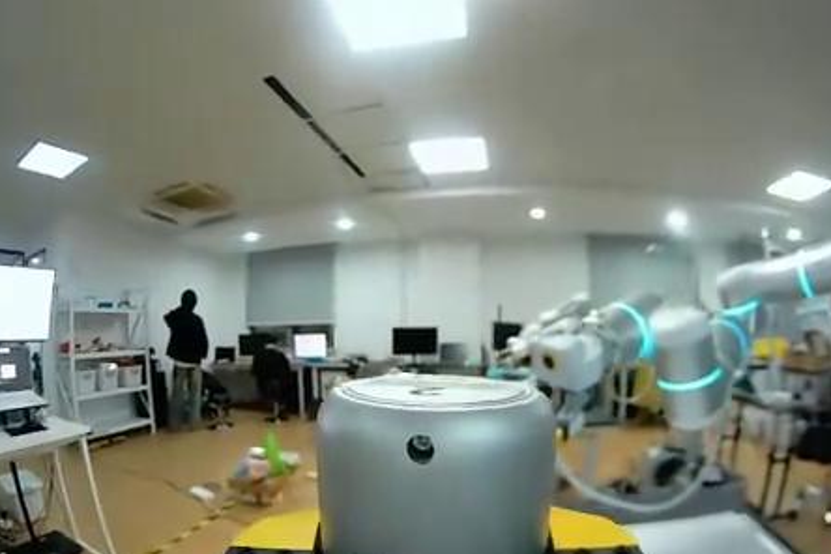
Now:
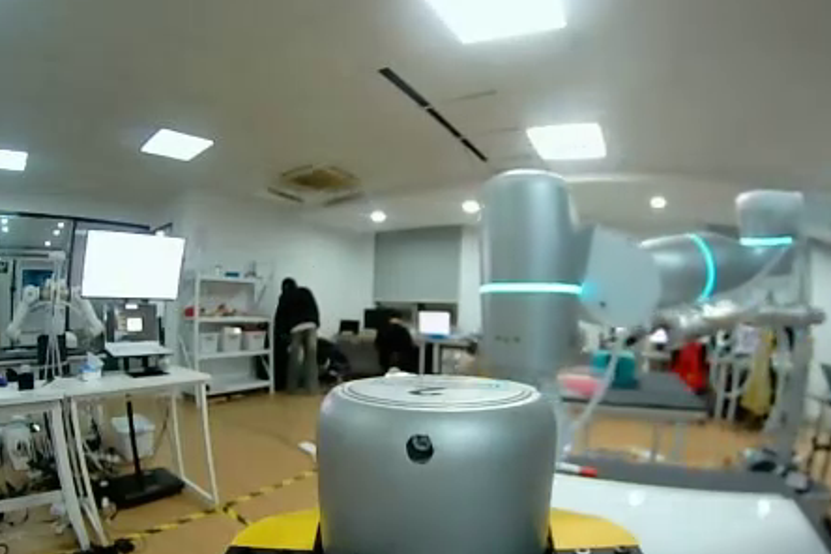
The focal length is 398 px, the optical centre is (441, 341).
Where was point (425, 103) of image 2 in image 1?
[307, 116]
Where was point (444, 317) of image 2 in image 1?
[320, 339]
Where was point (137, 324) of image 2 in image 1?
[11, 371]
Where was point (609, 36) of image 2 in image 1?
[509, 48]
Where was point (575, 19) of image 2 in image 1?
[477, 30]
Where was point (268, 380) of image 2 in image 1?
[149, 418]
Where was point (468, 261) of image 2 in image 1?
[343, 279]
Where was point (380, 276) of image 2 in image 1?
[254, 299]
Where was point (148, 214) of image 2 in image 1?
[23, 238]
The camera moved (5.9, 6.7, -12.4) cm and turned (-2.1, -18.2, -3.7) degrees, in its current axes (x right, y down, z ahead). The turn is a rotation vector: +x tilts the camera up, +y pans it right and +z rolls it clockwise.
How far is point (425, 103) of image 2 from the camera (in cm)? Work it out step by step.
In image 1: (307, 116)
Lens distortion: too large to triangulate
Depth ≈ 252.9 cm
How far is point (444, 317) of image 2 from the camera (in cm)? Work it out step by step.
In image 1: (320, 339)
Lens distortion: small
With the camera's turn undone = (320, 339) rotated by (2.1, 18.2, 3.7) degrees = (451, 321)
Disparity in x = 451 - 444 = 7 px, too small to triangulate
Depth ≈ 582.5 cm
